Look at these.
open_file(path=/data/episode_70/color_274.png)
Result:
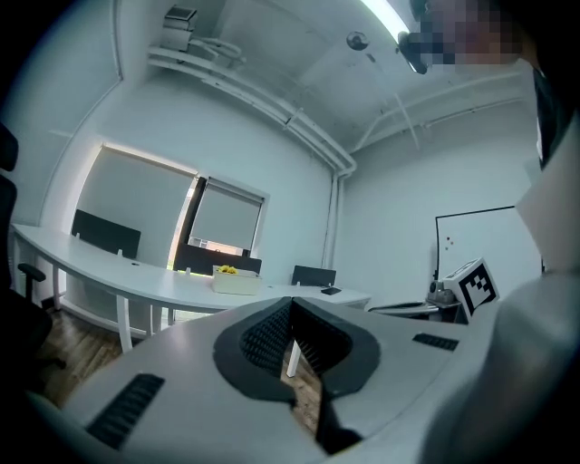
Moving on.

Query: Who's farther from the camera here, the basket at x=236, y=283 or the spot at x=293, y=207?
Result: The spot at x=293, y=207
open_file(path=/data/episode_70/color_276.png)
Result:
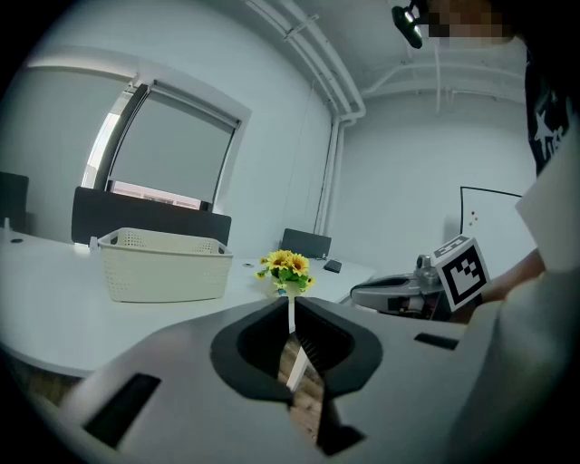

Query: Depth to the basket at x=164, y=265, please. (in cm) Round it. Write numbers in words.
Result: Twenty-five centimetres
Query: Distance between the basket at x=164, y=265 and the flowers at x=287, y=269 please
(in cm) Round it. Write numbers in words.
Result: Thirty-three centimetres
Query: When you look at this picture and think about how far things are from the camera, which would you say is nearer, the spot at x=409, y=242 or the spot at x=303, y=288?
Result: The spot at x=303, y=288
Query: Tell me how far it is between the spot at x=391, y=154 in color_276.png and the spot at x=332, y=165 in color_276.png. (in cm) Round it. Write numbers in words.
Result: Eighty centimetres
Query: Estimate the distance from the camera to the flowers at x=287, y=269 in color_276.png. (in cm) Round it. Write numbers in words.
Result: Forty-one centimetres
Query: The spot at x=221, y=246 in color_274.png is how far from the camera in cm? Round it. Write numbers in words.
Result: One hundred forty-nine centimetres
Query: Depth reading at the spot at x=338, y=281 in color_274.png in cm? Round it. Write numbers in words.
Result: Two hundred two centimetres
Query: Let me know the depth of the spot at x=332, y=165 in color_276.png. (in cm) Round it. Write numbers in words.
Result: One hundred fifty-five centimetres
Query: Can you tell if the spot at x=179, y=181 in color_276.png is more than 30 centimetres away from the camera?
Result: Yes
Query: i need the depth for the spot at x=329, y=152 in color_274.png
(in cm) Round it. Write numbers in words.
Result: One hundred ninety-two centimetres
